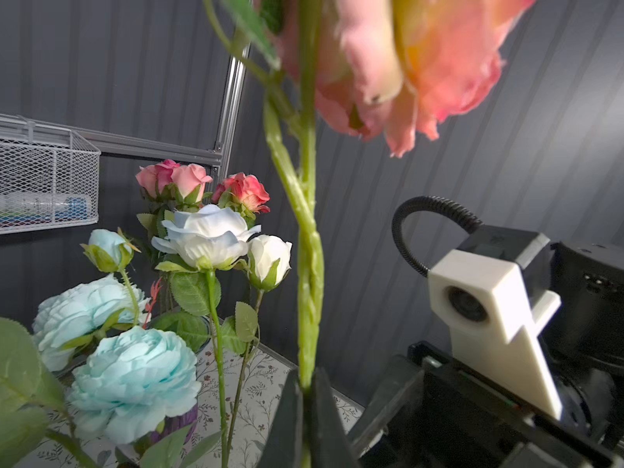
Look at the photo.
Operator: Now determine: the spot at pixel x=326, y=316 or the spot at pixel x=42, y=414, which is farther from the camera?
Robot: spot at pixel x=326, y=316
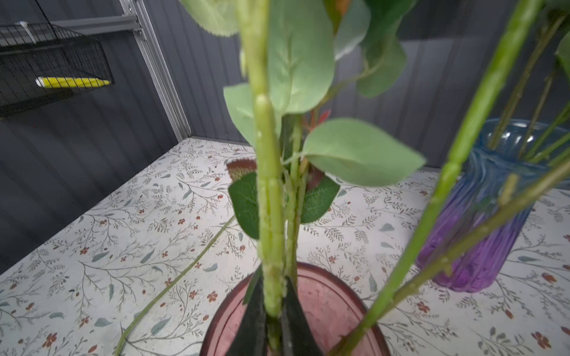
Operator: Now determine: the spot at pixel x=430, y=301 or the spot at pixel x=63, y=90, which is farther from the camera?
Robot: spot at pixel x=63, y=90
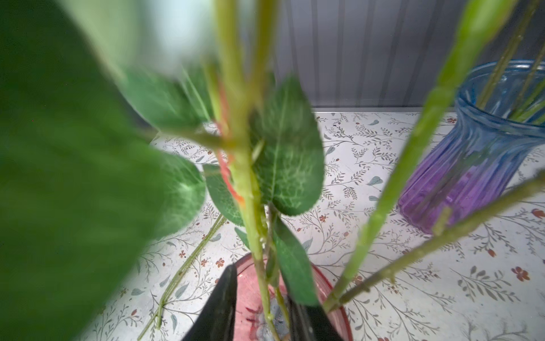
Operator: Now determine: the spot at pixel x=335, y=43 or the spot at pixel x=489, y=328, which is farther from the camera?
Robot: spot at pixel x=335, y=43
